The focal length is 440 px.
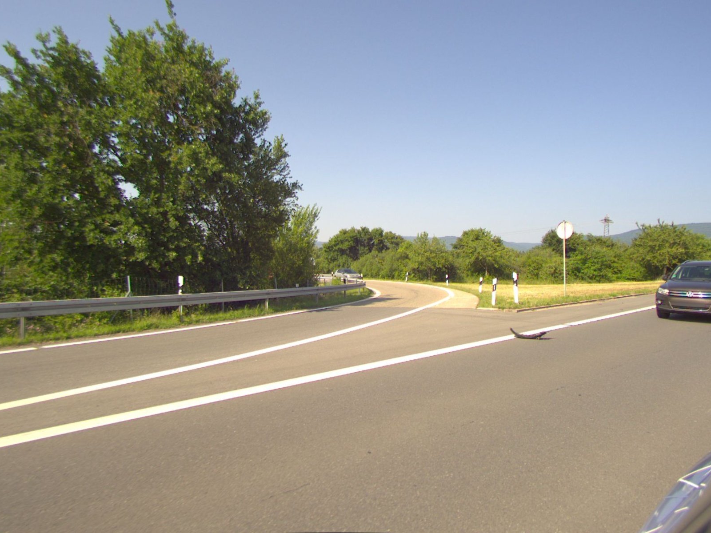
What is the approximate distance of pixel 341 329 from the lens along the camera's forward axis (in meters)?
10.3

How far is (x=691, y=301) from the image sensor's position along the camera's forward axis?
12.4 m

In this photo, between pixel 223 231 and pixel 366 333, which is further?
pixel 223 231

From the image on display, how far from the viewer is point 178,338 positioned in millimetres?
9302

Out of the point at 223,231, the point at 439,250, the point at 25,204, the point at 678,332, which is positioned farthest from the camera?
the point at 439,250

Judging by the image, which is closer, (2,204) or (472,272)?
(2,204)

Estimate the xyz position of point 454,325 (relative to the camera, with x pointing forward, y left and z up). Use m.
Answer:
(11.00, -2.43, -1.40)

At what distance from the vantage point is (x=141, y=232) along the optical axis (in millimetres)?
13699

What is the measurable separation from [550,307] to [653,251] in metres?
60.1

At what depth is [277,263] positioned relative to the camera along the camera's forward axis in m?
25.2

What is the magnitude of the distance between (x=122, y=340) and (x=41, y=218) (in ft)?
20.1

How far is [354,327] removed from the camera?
1071 centimetres

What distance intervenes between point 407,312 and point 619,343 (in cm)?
664

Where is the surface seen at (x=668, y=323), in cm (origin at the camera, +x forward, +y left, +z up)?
(1159, -798, -139)

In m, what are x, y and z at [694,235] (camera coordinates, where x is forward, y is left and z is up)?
(63.00, -46.99, 4.19)

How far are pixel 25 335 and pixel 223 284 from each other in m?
7.91

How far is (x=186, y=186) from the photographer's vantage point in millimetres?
15496

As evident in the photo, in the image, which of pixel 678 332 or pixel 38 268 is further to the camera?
pixel 38 268

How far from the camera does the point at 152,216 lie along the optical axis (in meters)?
14.2

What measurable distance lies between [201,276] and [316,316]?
5.34 meters

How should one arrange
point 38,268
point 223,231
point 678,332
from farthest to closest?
point 223,231 → point 38,268 → point 678,332

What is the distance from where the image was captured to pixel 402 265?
214 feet

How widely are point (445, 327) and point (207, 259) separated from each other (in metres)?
9.62
